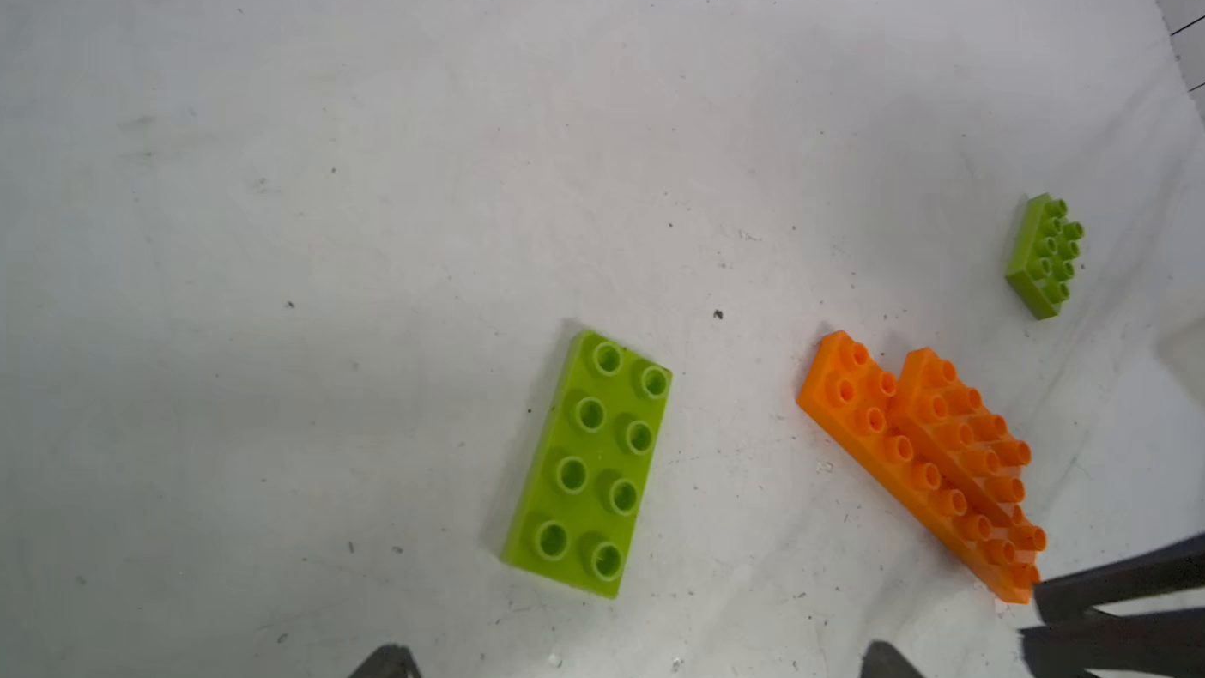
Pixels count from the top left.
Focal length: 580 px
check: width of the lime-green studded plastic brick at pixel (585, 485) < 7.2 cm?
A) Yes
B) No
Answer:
A
